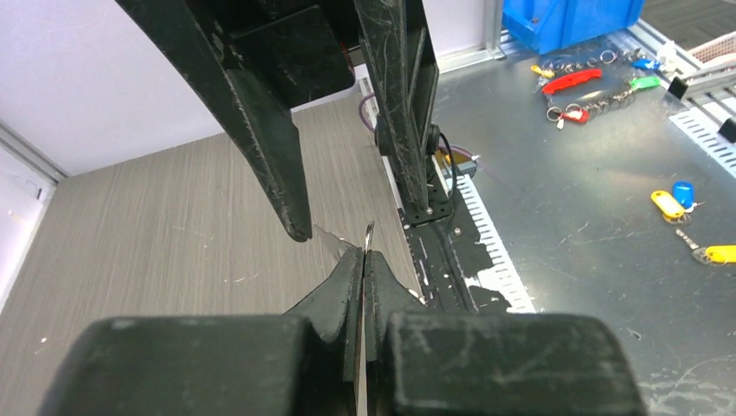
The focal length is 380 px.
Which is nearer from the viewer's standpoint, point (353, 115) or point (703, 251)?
point (703, 251)

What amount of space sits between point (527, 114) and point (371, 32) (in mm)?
623

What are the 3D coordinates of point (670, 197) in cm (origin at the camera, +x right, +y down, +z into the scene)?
(41.7, -1.8, 51.1)

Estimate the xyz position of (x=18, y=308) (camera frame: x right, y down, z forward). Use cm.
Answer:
(-60.4, 17.1, 64.2)

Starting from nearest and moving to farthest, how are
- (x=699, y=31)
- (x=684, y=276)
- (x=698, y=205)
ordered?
(x=684, y=276) < (x=698, y=205) < (x=699, y=31)

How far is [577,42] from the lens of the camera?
74.5 cm

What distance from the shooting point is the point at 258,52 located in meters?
0.163

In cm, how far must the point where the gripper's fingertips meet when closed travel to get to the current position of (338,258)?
42.9

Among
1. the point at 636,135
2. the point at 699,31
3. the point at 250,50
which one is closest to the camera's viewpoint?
the point at 250,50

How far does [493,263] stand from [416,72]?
413 millimetres

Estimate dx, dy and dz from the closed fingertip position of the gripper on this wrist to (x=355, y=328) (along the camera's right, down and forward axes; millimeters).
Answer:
(0, 10, -63)

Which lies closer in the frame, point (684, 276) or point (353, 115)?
point (684, 276)

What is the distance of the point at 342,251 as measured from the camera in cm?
57.8

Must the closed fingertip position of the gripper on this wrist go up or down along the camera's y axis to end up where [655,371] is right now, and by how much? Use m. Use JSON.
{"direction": "down", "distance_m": 0.158}

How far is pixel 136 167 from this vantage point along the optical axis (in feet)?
2.668

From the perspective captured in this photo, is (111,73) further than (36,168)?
No

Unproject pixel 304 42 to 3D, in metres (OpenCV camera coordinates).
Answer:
(-0.028, -0.073, 0.164)

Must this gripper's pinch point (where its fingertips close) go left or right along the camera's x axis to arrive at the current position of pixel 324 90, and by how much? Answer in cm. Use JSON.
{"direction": "left", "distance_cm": 2.0}

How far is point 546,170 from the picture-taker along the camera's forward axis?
0.589 metres

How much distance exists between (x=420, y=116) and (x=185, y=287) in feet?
1.834

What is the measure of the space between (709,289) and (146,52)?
936 millimetres

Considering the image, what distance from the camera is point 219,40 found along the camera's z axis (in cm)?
13.8

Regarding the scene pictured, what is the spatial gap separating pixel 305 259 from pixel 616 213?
17.91 inches

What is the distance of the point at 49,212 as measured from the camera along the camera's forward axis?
78.3cm

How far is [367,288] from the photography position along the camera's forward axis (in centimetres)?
10.4

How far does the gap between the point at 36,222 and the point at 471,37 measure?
99.5 cm

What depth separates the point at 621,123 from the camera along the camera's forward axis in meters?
0.614
